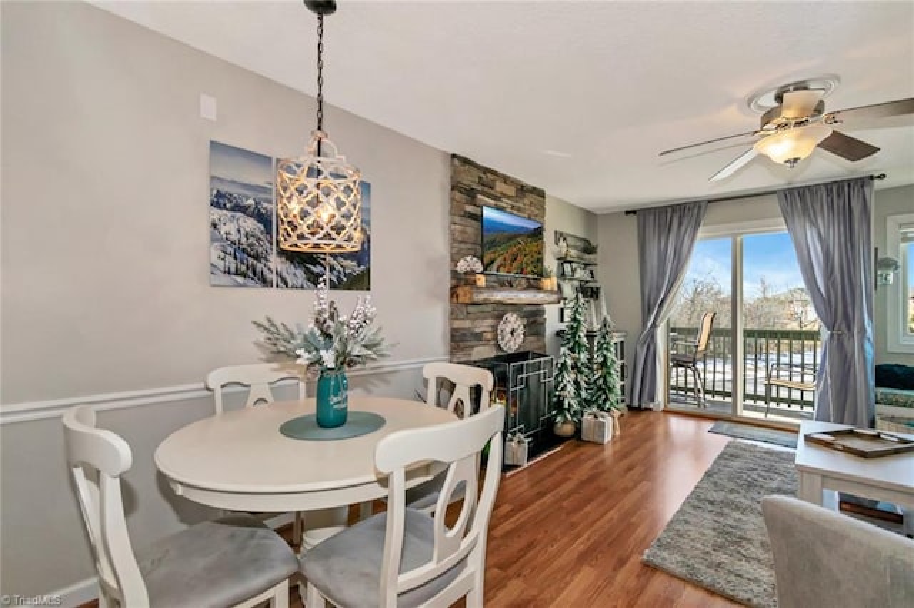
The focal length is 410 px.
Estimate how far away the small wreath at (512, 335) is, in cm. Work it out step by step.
Opposite edges: (511, 312), (511, 352)
Physical span ≈ 39.1 cm
Apparent span = 352 − 312 = 40 px
Depth = focal length × physical span / apparent span = 410 × 39.1 / 40 = 400.8 cm
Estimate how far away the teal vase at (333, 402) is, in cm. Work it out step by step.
Opposite edges: (332, 369), (331, 428)
Physical span ≈ 23.8 cm
Apparent span = √((332 − 331)² + (428 − 369)²) = 59 px
Depth = focal length × physical span / apparent span = 410 × 23.8 / 59 = 165.4 cm
